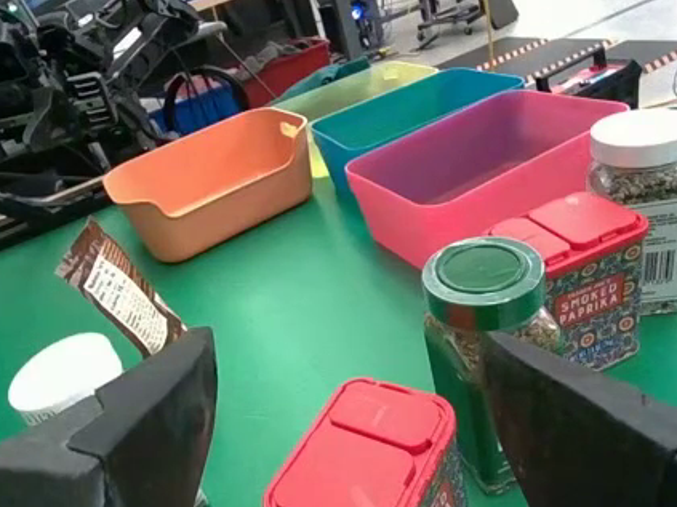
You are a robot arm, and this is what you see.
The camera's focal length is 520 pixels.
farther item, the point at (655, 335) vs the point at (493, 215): the point at (493, 215)
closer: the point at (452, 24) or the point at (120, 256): the point at (120, 256)
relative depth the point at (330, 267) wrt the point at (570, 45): -3642 millimeters
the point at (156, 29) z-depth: 749 millimeters
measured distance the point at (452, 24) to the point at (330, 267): 5951 millimeters
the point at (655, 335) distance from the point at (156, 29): 741 millimeters
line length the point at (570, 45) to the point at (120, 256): 4514 millimeters
